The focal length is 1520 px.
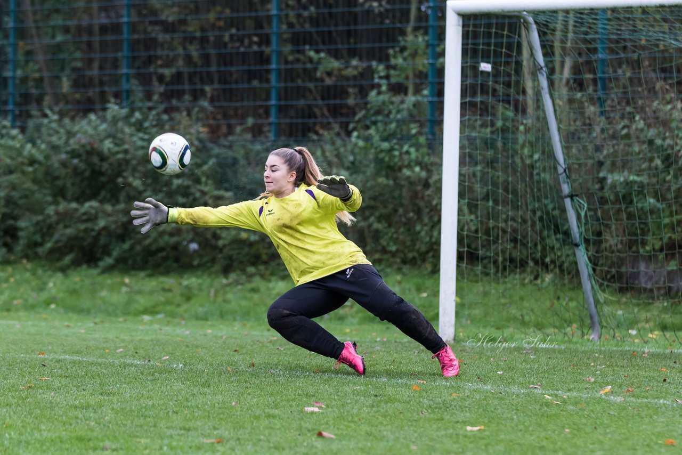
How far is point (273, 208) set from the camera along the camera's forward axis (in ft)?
36.8

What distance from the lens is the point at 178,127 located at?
27578 millimetres

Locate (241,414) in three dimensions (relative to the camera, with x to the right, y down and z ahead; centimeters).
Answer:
(-56, 104, 849)

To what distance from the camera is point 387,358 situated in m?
12.8

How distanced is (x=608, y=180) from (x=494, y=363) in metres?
7.94

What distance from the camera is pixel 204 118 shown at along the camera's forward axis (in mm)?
29000

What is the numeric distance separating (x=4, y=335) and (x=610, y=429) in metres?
9.43

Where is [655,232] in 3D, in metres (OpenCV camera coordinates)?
(4.06, 0.07, 19.61)

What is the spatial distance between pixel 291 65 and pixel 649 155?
420 inches

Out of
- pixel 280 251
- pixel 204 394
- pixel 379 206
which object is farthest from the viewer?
pixel 379 206

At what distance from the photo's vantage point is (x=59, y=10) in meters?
33.5

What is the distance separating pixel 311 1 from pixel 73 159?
211 inches

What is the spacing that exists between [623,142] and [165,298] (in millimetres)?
7690

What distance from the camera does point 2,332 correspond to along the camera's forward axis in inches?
651

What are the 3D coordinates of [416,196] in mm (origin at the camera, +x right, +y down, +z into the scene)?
(1239, -500, 24812)

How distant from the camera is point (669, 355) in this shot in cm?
1345

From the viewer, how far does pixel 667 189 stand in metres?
19.9

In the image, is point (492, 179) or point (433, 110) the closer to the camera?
point (492, 179)

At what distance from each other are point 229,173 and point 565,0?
44.0ft

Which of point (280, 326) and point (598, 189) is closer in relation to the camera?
point (280, 326)

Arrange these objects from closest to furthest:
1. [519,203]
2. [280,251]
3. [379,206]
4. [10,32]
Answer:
[280,251] < [519,203] < [379,206] < [10,32]

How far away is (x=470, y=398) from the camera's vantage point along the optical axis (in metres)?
9.33

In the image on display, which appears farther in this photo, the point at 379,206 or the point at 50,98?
the point at 50,98
